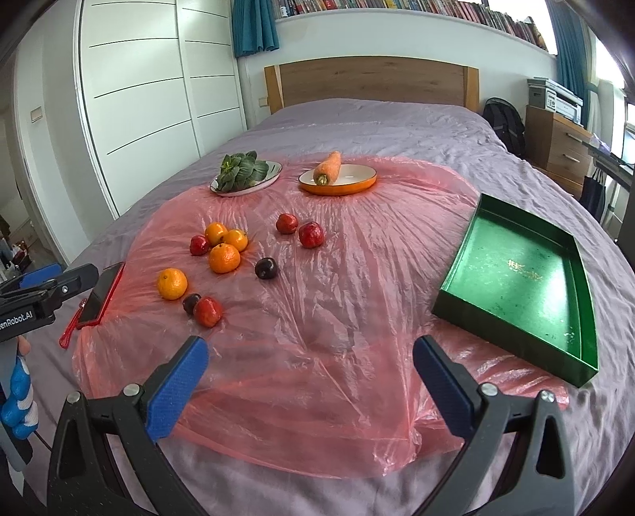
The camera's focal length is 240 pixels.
the pink plastic sheet seen at 318,318 depth value ... 236 mm
far object point 445,313 vs point 318,243 ... Point 318,243
the green tray seen at 515,278 camera distance ... 235 mm
point 145,119 distance from viewpoint ... 848 mm
point 118,139 depth ... 740 mm
